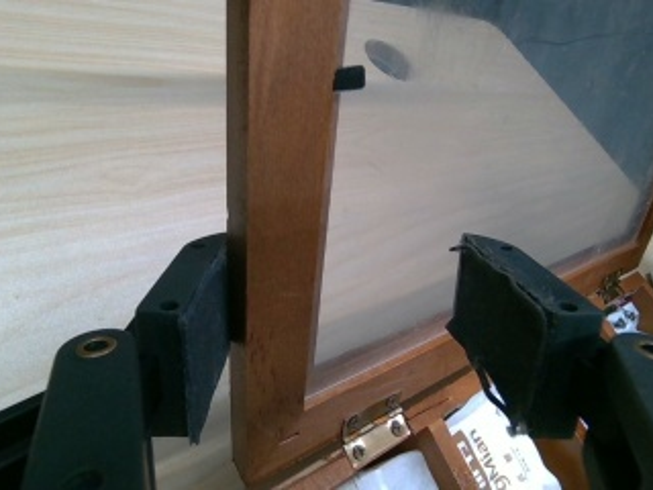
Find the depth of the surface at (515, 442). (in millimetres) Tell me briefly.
Roughly 176 millimeters from the viewpoint.
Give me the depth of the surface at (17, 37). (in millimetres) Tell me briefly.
The camera is 212 millimeters from the surface at (17, 37).
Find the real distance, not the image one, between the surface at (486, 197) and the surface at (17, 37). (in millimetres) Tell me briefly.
Close to 233 millimeters.
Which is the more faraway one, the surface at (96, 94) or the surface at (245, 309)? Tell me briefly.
Looks like the surface at (96, 94).
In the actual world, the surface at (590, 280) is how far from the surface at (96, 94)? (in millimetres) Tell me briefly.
I get 263 millimeters.
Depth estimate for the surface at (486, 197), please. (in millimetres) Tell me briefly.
Maybe 139 millimeters.
